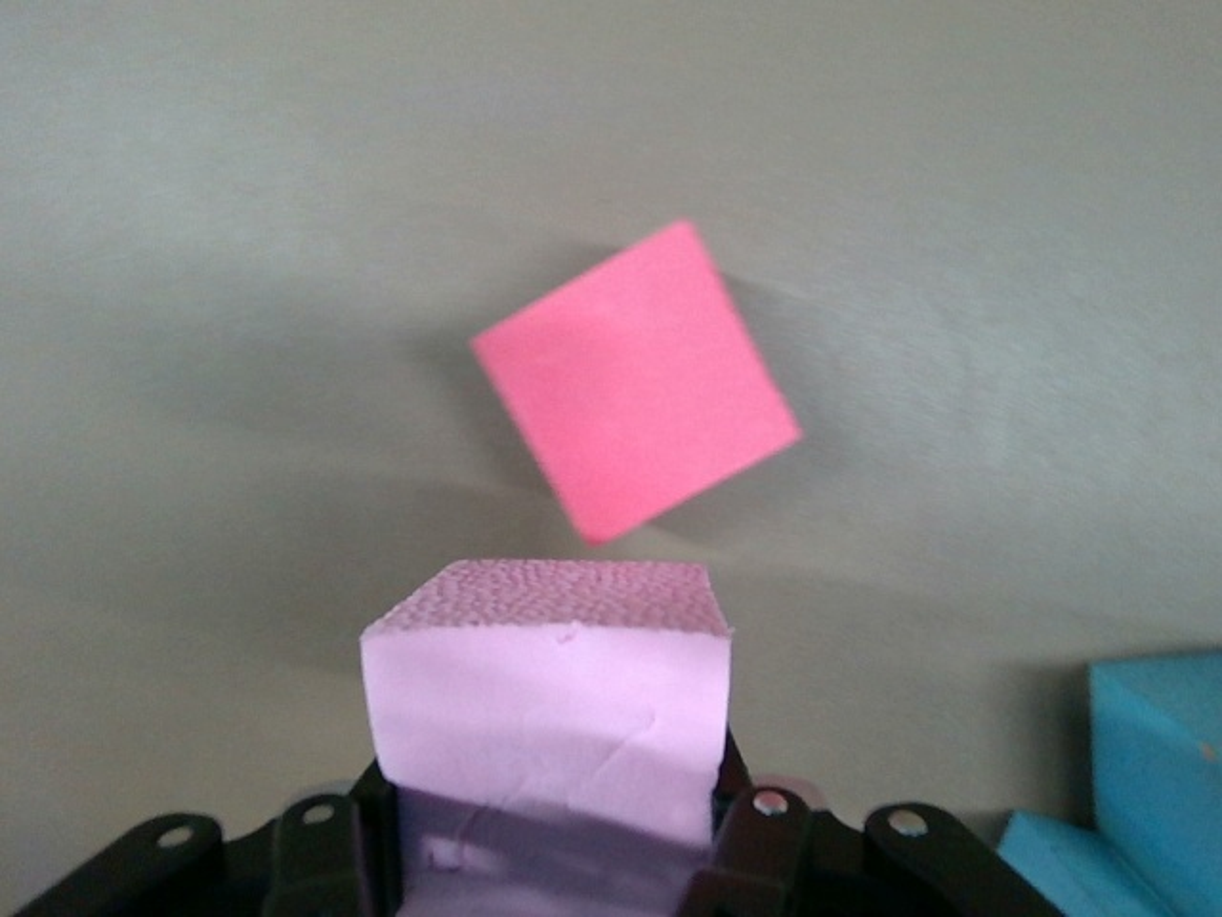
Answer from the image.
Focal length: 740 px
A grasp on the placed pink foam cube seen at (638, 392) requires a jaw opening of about 0.059 m.
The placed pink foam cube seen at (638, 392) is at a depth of 0.177 m.
